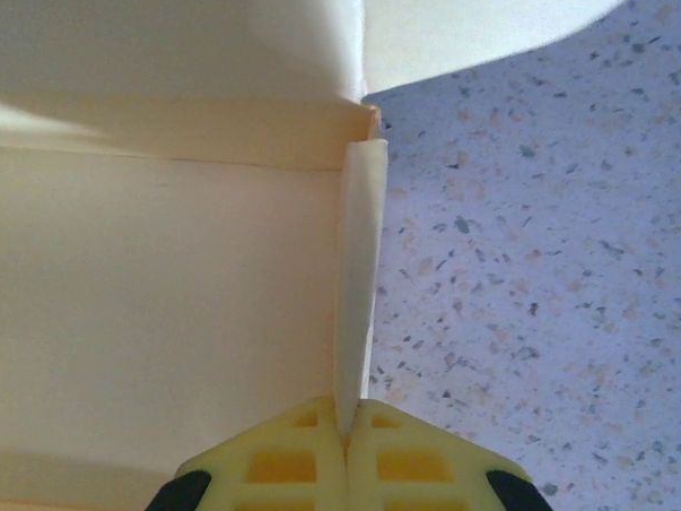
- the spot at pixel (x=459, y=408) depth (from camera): 11.8 cm
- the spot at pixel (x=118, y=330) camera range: 12.1 cm
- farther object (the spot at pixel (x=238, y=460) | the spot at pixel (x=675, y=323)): the spot at pixel (x=675, y=323)
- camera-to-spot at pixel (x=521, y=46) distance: 11.9 cm
